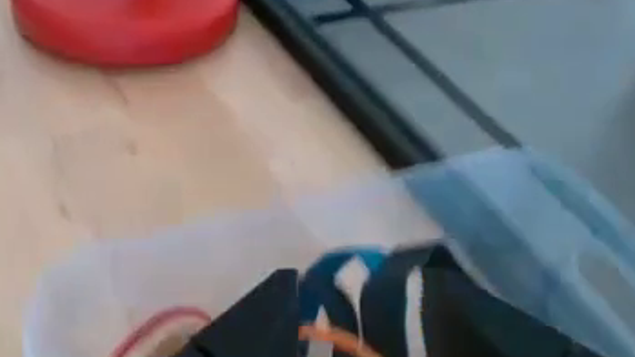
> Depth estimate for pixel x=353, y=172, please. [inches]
12.8in, roughly.
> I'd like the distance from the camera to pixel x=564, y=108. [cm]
191.5cm, roughly.
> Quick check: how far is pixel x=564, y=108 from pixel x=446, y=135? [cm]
About 48.2cm.
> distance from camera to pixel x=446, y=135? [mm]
I'd estimate 1711mm.
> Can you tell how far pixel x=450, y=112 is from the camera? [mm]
It's roughly 1793mm from the lens.
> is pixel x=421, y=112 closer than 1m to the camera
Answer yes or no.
No
